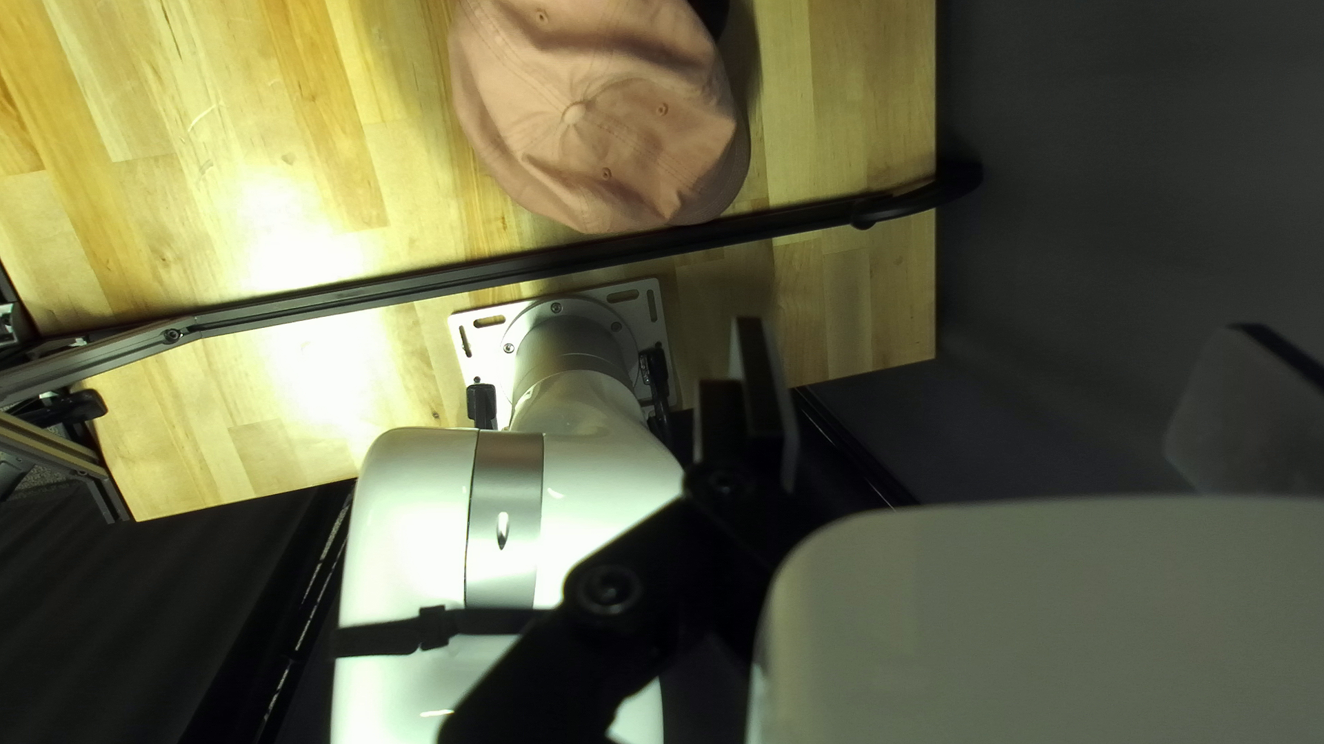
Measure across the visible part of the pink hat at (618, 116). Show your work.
Real size ≈ 19.1 cm
Edge pixels: (458, 116), (742, 116)
Apparent size = 742 - 458 = 284 px
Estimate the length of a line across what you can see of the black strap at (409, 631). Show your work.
Real size ≈ 9.6 cm
Edge pixels: (335, 646), (531, 609)
Apparent size = √((531 - 335)² + (646 - 609)²) = 199 px
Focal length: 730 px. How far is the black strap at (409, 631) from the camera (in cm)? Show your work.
Distance = focal length · real size / apparent size = 730 · 9.6 / 199 = 35.2 cm
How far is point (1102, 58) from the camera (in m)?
0.47
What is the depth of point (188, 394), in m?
0.63
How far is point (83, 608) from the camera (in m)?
1.18
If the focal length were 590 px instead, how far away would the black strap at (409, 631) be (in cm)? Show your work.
Distance = focal length · real size / apparent size = 590 · 9.6 / 199 = 28.5 cm
